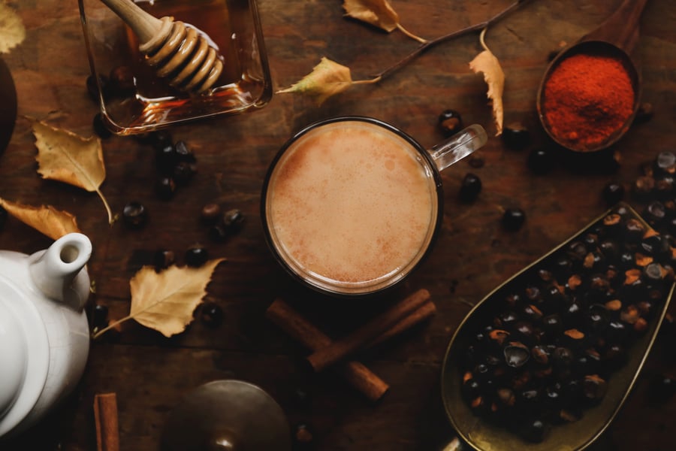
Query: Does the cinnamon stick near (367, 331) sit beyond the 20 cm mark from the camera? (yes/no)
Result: yes
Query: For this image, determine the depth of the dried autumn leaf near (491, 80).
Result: 48 cm
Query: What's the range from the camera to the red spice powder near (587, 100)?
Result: 48 cm
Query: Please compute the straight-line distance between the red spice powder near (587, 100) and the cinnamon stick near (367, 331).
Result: 17 cm
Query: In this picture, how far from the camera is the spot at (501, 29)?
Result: 50 cm
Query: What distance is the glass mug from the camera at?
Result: 45 cm
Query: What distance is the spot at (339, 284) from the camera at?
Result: 45 cm
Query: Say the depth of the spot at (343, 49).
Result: 50 cm
